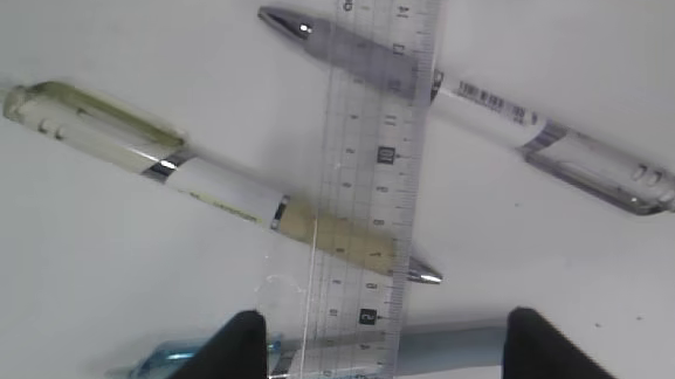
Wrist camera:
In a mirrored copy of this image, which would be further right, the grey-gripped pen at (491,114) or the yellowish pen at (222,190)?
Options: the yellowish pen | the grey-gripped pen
the yellowish pen
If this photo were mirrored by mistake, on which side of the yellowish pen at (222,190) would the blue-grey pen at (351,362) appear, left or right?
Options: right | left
left
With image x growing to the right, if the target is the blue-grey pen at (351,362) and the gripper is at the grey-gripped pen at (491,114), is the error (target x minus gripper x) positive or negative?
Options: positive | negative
negative
